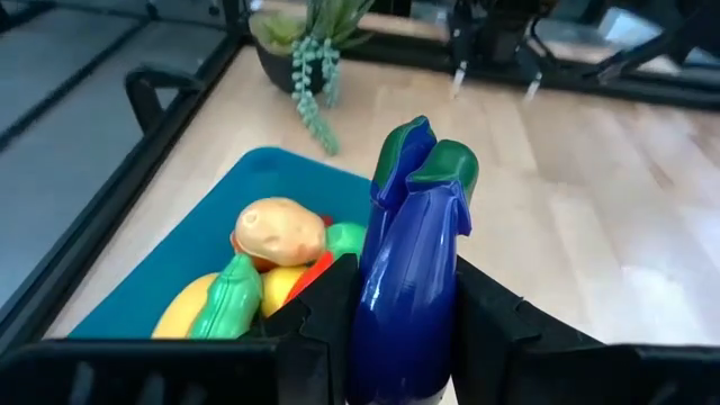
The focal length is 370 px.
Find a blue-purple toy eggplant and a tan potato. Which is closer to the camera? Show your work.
Blue-purple toy eggplant: at (401, 347), depth ≈ 7.6 cm
Tan potato: at (278, 228), depth ≈ 22.0 cm
Depths: 7.6 < 22.0
Closer: blue-purple toy eggplant
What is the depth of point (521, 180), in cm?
38.6
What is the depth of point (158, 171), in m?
0.335
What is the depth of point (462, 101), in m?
0.482
